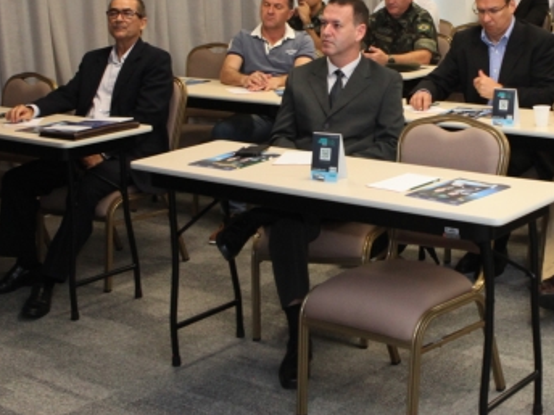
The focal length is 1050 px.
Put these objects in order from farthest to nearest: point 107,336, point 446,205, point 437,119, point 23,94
point 23,94, point 107,336, point 437,119, point 446,205

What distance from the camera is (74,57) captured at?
6.69 metres

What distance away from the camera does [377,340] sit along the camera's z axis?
3057 millimetres

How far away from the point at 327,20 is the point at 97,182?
1.33 metres

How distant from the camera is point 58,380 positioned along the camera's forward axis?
154 inches

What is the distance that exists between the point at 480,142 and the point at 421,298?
753 mm

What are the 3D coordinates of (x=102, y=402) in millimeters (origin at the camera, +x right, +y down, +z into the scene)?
(-577, 654, 3691)

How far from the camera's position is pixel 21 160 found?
18.6 ft

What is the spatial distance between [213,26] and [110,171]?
2.96 m

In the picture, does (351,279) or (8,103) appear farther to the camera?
(8,103)

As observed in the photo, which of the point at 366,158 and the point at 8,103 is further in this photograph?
the point at 8,103

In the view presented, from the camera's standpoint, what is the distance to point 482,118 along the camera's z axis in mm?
4545

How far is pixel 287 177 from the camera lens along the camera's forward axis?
3.43 m

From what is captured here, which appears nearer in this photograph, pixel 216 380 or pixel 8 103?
pixel 216 380

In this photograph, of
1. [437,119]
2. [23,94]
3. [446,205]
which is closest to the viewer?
[446,205]

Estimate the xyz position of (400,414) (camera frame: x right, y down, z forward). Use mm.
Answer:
(398, 667, 3408)

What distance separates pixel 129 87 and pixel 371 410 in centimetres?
219

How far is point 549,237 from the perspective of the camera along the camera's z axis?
4308mm

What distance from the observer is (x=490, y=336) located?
121 inches

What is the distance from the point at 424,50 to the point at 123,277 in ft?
8.90

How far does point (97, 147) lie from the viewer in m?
4.53

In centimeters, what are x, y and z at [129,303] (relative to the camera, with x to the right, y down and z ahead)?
(-63, 41, 474)

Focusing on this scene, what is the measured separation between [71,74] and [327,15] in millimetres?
2975
